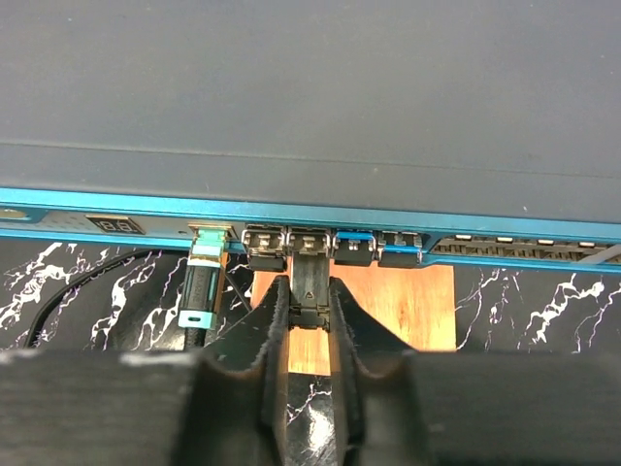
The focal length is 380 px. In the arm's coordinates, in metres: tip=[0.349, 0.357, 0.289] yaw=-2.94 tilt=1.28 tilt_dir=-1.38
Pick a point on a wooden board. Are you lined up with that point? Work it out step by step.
Wooden board: pixel (412, 301)
Where the gripper would land if lowered vertically: (309, 286)
Error right in the picture ≈ 0.117 m
Error up in the picture ≈ 0.058 m (measured in the arm's xy plane; from this camera angle, the point appears below the landing spot)
Picture right, in the arm's axes = (cos(yaw), sin(yaw)) = (cos(-2.94), sin(-2.94)) = (-0.980, -0.200)
Picture up, in the arm's axes = (-sin(yaw), cos(yaw)) = (0.200, -0.980)
Move = error right × picture right + error up × picture up = 0.117 × (-0.980, -0.200) + 0.058 × (0.200, -0.980) = (-0.103, -0.080) m
Goal = tip + move = (0.349, 0.357) + (-0.103, -0.080) = (0.246, 0.277) m
Length of the move = √((-0.103)² + (-0.080)²) = 0.130 m
Lined up (within 0.02 m)? 0.130 ≥ 0.02, so no
